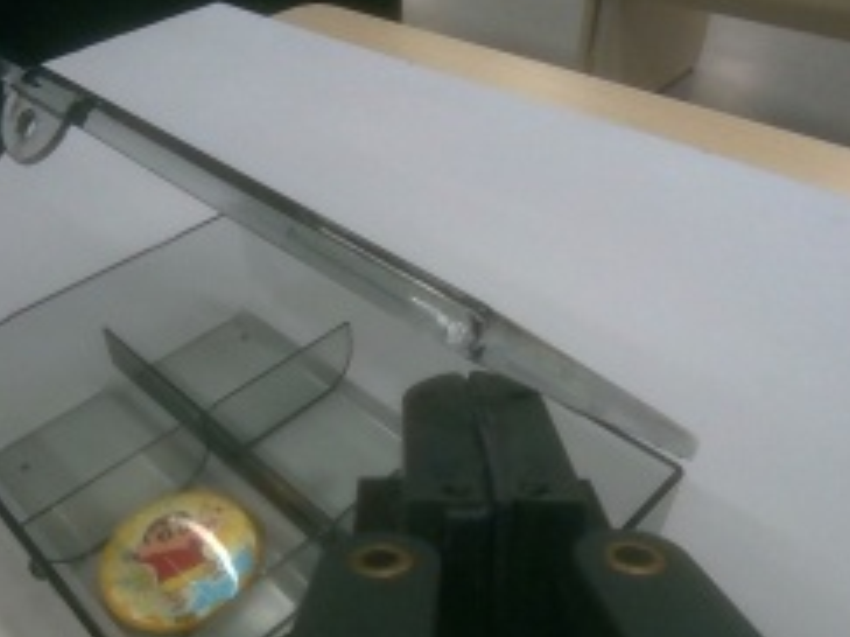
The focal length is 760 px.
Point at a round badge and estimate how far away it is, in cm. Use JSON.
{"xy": [180, 561], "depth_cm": 21.1}
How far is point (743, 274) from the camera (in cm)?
31.6
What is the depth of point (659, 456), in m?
0.184
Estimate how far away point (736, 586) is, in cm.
21.2
